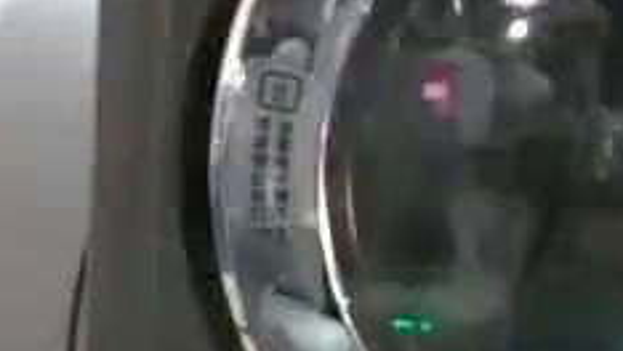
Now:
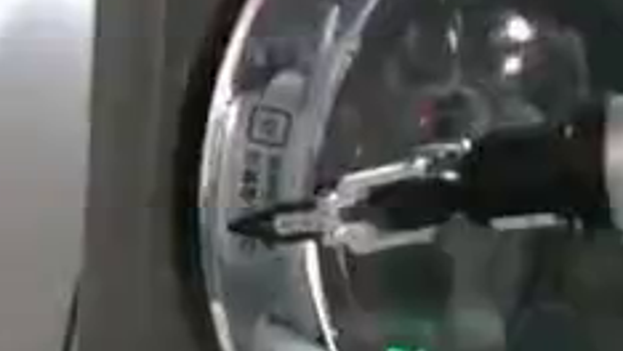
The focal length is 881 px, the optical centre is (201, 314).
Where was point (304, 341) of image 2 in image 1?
[314, 312]
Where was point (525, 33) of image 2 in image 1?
out of view
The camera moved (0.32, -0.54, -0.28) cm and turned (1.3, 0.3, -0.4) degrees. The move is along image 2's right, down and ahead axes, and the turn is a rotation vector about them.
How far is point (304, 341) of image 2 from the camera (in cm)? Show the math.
Match in image 1: (314, 312)
Lens distortion: small
Without the rotation = (314, 312) rotated by (-1.3, -0.3, 0.4) degrees = (309, 333)
Disparity in y = 333 - 341 = -8 px, too small to triangulate
Depth by eye: about 53.2 cm
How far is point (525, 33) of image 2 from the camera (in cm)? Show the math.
Match in image 1: out of view, so can't triangulate
Depth by eye: about 57.1 cm
